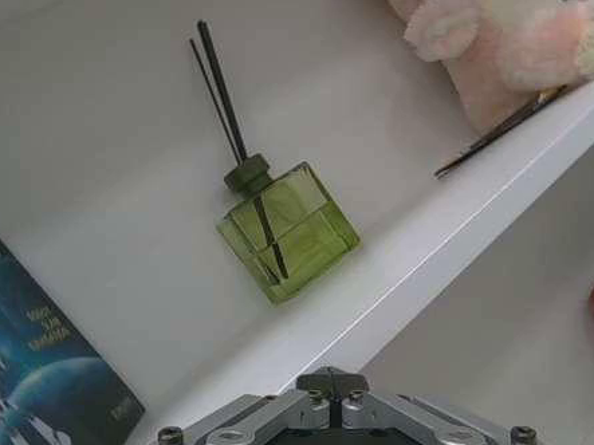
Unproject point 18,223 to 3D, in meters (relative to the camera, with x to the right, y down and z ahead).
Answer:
(-0.160, 0.001, 0.303)

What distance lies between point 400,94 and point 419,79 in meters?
0.026

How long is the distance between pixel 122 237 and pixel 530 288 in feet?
1.176

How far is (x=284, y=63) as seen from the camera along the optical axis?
409mm

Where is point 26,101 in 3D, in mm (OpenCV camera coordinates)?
(-164, -73, 325)

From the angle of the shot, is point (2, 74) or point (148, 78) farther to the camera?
point (148, 78)

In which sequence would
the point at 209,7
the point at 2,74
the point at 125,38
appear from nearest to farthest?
the point at 2,74 → the point at 125,38 → the point at 209,7

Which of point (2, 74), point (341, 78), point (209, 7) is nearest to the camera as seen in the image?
point (2, 74)

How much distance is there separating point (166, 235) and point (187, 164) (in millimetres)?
52

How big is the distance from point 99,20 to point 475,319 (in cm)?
36.8

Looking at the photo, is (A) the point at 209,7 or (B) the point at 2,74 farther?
(A) the point at 209,7

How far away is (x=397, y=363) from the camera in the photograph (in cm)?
41.3

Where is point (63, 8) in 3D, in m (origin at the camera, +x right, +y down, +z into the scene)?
(-0.149, -0.136, 0.347)

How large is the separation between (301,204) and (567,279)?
304mm

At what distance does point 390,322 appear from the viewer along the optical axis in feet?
0.716

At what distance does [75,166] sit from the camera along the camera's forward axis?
32.9cm

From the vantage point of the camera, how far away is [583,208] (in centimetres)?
53.2

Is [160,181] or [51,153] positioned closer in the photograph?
[51,153]

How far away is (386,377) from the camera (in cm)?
41.4

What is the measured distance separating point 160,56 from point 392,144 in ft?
0.614

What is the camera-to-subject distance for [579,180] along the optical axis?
55.0 centimetres

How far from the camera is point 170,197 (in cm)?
35.0

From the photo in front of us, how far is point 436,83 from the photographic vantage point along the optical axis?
465mm
